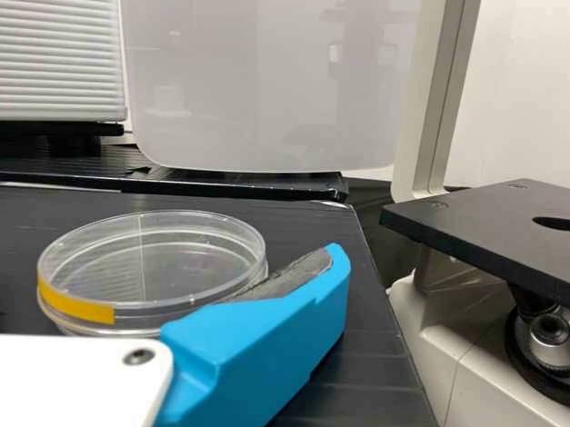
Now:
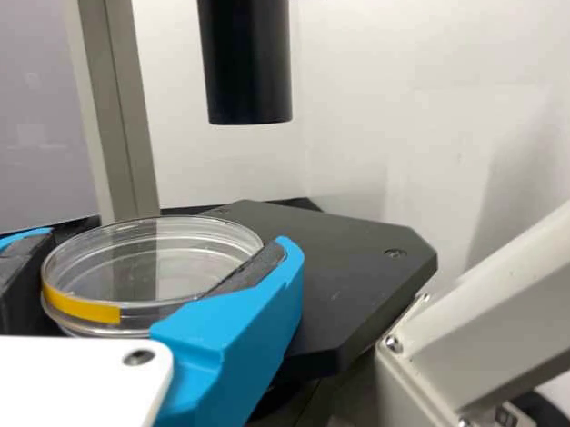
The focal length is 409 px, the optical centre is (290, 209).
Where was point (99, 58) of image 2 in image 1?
[447, 25]
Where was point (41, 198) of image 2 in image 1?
[302, 155]
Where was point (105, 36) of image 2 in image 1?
[458, 4]
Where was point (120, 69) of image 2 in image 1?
[459, 38]
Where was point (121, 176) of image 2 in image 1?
[427, 145]
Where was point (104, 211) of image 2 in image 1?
[400, 176]
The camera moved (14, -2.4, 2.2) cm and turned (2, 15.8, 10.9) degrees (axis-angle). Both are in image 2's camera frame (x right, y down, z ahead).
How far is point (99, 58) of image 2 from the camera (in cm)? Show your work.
In image 1: (447, 25)
Lens distortion: small
With the camera's turn undone = (447, 25) rotated by (-2, -15.8, -10.9) degrees = (293, 37)
Parallax in x = 293 - 99 = 194 px
Pixels from centre = 293 - 290 = 3 px
Depth = (focal length · move right - pixels from centre · move ahead) / parallax = (409 · 14 - 3 · 2.2) / 194 = (5726 - 6.6) / 194 = 5719.4 / 194 = 29.5 cm
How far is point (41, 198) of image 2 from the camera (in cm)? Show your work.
In image 1: (302, 155)
Lens distortion: small
With the camera's turn undone = (302, 155) rotated by (-2, -15.8, -10.9) degrees = (178, 178)
Parallax in x = 178 - 41 = 137 px
Pixels from centre = 178 - 290 = -112 px
Depth = (focal length · move right - pixels from centre · move ahead) / parallax = (409 · 14 - (-112) · 2.2) / 137 = (5726 - (-246.4)) / 137 = 5972.4 / 137 = 43.6 cm
